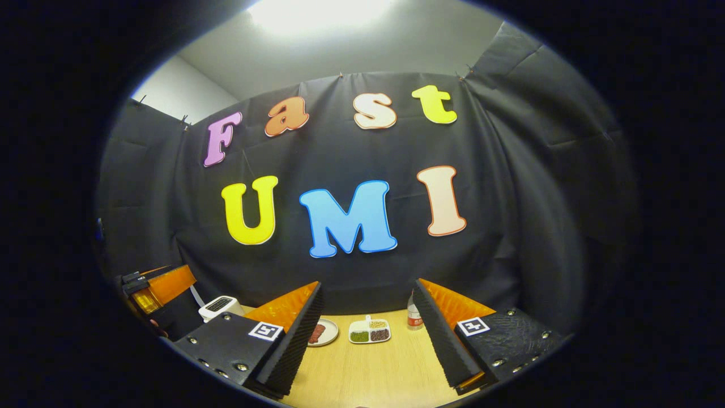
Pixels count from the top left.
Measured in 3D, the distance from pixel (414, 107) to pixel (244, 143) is 79 cm.
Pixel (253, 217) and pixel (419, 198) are 68 cm apart.
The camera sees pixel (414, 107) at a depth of 65 cm.
